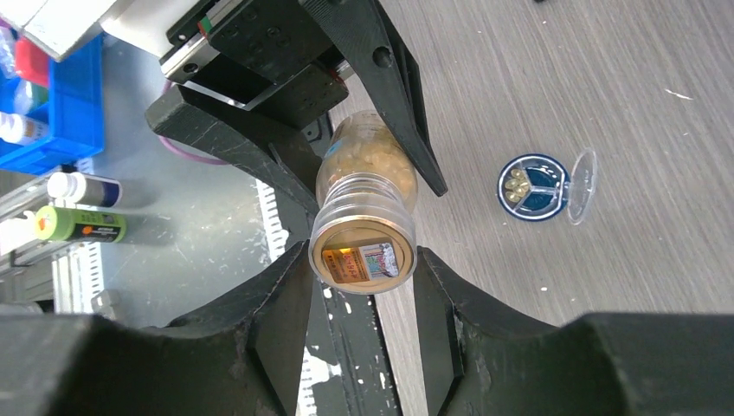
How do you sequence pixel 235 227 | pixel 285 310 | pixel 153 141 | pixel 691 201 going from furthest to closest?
pixel 153 141, pixel 235 227, pixel 691 201, pixel 285 310

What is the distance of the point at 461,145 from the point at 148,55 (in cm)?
58.4

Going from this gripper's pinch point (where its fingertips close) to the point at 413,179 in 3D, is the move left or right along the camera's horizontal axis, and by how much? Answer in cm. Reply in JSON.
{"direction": "right", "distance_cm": 2.4}

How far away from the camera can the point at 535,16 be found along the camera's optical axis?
43.9cm

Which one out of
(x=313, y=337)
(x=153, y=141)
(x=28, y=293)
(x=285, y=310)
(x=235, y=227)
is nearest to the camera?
(x=285, y=310)

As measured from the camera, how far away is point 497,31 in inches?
17.83

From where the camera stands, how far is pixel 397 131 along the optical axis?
174mm

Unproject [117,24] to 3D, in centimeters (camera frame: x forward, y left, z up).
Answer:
(13.4, 9.1, 6.7)

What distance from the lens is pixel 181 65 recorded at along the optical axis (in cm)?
15.1

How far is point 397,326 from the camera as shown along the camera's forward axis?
0.45m

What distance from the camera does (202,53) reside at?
0.491 feet

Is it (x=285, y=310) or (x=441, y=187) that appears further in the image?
(x=441, y=187)

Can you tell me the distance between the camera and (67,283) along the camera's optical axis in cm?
66.2

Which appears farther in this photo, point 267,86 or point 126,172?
point 126,172

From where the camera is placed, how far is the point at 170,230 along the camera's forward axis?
591mm

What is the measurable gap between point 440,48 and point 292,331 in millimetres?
452

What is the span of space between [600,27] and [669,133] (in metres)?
0.14

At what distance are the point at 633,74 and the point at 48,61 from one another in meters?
0.86

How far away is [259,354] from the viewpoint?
7.9 cm

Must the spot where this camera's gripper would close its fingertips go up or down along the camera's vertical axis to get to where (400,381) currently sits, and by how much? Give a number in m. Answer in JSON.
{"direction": "down", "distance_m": 0.187}

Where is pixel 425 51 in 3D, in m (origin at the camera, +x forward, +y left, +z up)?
(0.482, -0.073, 0.204)

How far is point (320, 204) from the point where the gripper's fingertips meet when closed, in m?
0.04

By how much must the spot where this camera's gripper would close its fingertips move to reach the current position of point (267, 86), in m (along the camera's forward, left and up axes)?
(0.038, 0.048, 0.079)

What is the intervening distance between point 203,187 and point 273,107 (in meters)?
0.43

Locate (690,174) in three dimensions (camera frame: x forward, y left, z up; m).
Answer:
(0.367, -0.318, 0.034)

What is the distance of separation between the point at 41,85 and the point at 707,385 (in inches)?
34.42

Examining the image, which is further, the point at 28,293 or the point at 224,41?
the point at 28,293
